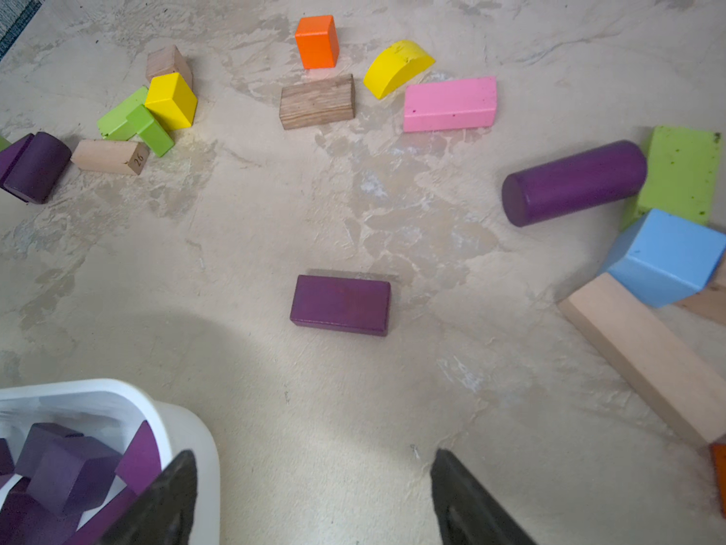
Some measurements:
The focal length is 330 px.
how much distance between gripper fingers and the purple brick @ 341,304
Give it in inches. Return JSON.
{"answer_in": 4.5}

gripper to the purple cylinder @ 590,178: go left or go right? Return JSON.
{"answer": "right"}

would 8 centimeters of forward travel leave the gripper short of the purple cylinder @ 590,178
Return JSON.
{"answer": true}

